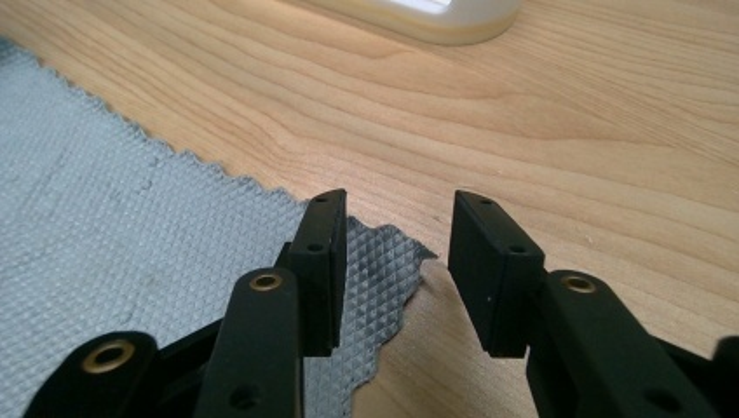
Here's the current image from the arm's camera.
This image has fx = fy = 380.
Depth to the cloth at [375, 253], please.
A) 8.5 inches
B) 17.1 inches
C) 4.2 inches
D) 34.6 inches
C
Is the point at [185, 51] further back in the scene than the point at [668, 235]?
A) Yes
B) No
A
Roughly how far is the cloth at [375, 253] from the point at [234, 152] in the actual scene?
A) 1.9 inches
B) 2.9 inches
B
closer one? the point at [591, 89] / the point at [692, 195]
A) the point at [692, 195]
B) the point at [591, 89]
A
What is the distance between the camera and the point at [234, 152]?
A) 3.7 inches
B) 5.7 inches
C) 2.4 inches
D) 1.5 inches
B
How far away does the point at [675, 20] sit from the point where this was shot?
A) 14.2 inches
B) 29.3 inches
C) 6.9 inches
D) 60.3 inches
C
